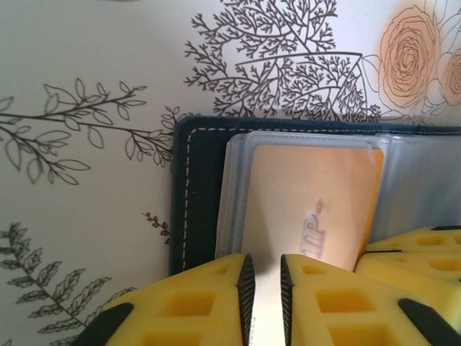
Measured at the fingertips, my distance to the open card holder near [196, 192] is 32 millimetres.
